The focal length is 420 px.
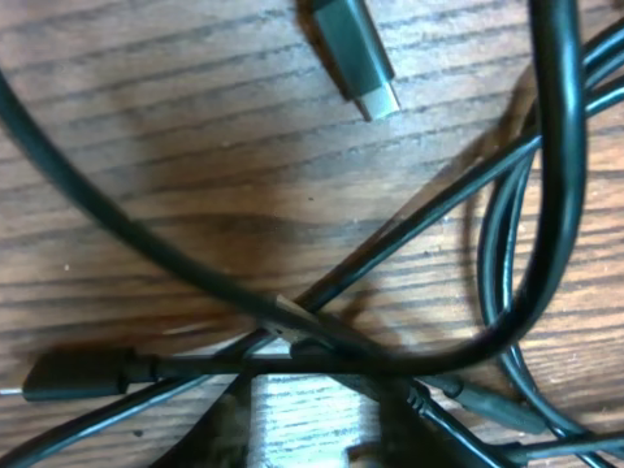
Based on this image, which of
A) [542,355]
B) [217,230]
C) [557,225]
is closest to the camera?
[557,225]

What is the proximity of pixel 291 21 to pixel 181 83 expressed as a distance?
0.028 m

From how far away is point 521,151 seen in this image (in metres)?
0.100

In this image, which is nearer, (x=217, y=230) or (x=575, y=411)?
(x=217, y=230)

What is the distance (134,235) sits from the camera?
0.102 m

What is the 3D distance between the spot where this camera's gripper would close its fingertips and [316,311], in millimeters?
21

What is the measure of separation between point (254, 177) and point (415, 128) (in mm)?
41

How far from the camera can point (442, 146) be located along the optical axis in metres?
0.105

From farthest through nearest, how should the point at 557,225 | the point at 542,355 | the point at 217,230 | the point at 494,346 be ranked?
the point at 542,355 > the point at 217,230 > the point at 494,346 > the point at 557,225

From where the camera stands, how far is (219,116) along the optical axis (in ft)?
0.320

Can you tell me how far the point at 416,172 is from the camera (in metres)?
0.106

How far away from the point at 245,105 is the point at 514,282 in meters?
0.086

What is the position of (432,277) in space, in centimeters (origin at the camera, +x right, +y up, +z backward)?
(3.2, -1.2, -11.3)

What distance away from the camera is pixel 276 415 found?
11.8cm

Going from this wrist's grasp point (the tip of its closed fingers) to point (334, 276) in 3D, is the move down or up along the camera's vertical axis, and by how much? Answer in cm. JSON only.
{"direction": "up", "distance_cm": 2.3}

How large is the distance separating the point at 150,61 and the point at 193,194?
30 mm

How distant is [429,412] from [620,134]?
3.61 inches

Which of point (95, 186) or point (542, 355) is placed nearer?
point (95, 186)

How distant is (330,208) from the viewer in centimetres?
10.6

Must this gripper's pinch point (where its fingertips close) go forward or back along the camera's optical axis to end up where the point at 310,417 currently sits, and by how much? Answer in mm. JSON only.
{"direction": "forward", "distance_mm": 24}

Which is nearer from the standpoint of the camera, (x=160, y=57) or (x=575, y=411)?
(x=160, y=57)

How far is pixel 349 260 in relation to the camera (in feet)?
0.359

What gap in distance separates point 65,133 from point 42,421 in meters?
0.075

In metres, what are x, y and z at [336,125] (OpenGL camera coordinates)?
(0.006, 0.026, -0.101)

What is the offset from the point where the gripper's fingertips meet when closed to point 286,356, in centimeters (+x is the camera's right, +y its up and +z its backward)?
(-0.7, 0.2, -1.6)

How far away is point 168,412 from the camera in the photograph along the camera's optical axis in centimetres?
11.4

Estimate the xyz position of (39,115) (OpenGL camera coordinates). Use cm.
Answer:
(-6.0, 2.6, -9.3)
